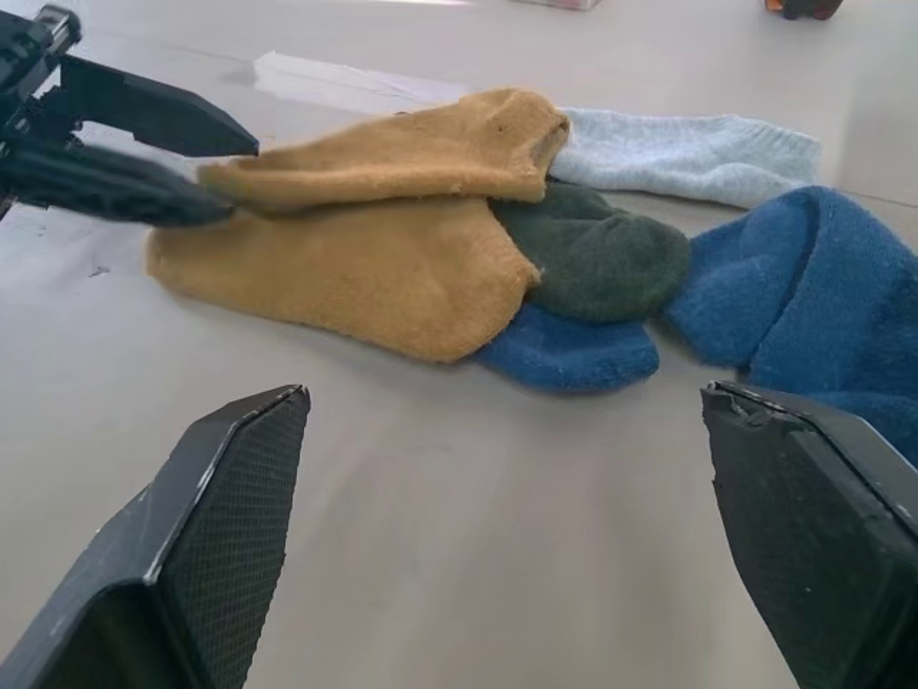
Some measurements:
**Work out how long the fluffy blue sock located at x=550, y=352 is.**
About 2.3 inches.

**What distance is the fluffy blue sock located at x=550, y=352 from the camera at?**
Maybe 7.9 inches.

